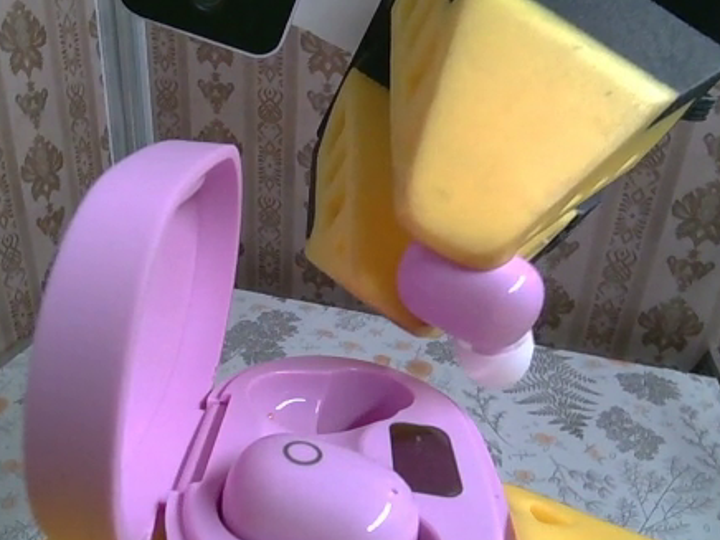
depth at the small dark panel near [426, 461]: 8.0 cm
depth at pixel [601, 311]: 76.3 cm
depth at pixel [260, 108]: 77.3 cm
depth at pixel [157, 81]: 79.3 cm
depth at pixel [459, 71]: 8.9 cm
